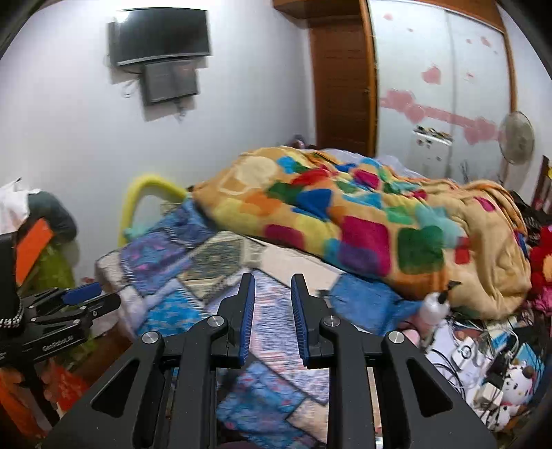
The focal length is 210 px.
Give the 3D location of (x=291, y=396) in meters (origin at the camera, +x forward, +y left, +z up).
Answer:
(0.273, -0.037, -0.280)

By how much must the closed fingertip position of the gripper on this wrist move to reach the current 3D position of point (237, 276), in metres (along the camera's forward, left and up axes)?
(0.388, 0.081, -0.083)

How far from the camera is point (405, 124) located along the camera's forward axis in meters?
1.505

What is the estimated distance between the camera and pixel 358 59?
1792mm

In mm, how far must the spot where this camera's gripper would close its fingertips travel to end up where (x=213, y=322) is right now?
58

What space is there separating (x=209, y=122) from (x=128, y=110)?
67.0cm

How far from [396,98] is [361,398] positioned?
218.3cm

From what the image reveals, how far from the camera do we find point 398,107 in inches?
57.57

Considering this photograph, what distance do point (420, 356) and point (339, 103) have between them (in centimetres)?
292.2

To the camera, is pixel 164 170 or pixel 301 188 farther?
pixel 164 170

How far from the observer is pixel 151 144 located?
115.1cm

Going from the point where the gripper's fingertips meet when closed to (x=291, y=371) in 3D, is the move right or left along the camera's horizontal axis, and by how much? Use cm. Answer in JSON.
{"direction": "right", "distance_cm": 3.8}

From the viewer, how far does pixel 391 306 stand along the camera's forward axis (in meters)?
0.395

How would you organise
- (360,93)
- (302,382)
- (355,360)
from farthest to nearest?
(360,93), (302,382), (355,360)

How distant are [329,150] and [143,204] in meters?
1.242

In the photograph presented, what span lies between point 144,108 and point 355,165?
4.289ft

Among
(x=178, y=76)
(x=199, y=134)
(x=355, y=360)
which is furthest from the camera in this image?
(x=199, y=134)

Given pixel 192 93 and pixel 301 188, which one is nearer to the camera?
pixel 301 188

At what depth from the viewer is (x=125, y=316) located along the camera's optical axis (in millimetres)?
450

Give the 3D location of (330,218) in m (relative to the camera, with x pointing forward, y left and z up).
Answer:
(0.600, -0.178, 0.031)

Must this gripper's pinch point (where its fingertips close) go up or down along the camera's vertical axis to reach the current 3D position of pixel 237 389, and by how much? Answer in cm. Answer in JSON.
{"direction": "down", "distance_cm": 26.1}

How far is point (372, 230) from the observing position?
0.511 metres

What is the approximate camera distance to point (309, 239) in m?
0.586

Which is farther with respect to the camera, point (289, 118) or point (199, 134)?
point (289, 118)

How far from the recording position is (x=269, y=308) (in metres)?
0.432

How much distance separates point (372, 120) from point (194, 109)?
1.601 metres

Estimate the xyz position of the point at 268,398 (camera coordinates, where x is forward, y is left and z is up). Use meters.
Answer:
(0.276, 0.001, -0.286)
